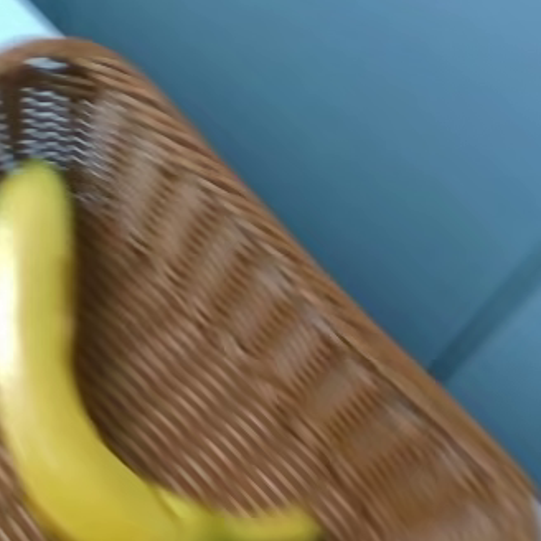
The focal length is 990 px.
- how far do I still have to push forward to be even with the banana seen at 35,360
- About 21.9cm.
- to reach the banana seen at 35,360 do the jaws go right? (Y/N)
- N
